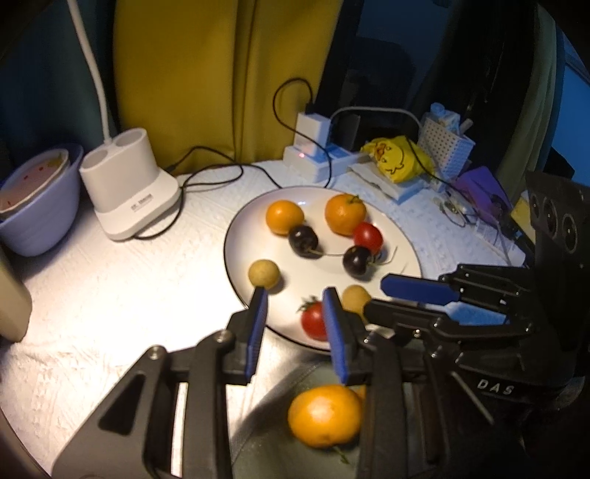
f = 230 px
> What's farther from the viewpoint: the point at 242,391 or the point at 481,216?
point at 481,216
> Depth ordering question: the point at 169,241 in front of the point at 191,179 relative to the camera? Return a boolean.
true
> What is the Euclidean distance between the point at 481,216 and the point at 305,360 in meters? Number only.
0.388
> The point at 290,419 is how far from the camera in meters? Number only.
0.093
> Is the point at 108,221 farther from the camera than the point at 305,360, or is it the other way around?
point at 108,221
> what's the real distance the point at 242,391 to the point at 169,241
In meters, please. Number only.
0.152
